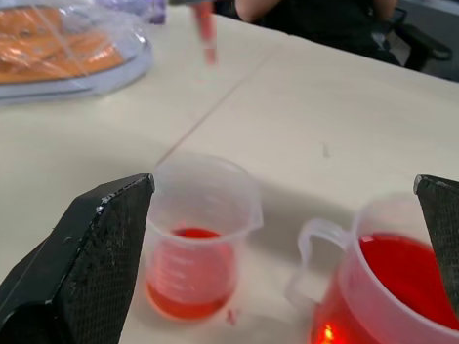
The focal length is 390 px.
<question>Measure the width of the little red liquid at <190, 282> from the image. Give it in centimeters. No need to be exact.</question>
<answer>6 cm</answer>
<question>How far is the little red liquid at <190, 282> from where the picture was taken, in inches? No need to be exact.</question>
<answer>9 in</answer>
